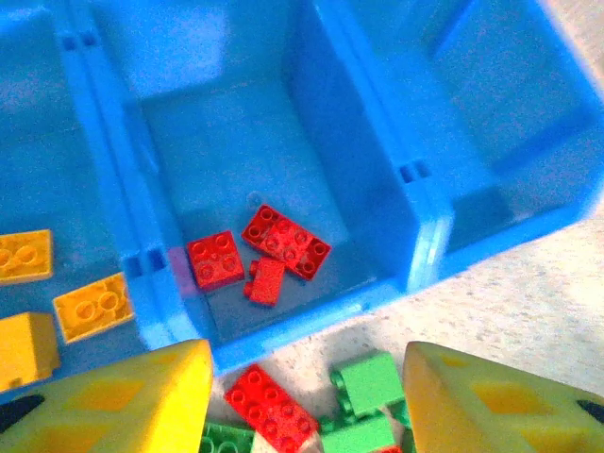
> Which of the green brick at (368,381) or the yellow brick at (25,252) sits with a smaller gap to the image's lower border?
The green brick
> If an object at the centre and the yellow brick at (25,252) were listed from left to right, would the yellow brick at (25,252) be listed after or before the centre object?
Before
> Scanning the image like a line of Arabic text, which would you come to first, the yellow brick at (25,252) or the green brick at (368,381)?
The green brick
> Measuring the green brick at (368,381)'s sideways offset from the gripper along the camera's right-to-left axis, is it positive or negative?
Negative
